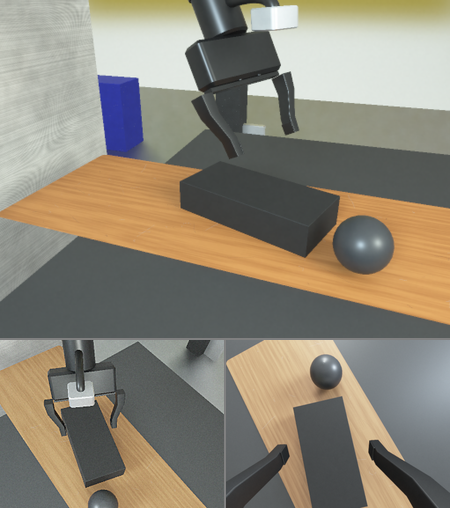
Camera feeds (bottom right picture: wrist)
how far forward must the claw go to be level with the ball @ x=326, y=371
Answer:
About 110 mm
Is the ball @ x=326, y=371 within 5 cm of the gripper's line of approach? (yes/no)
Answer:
No
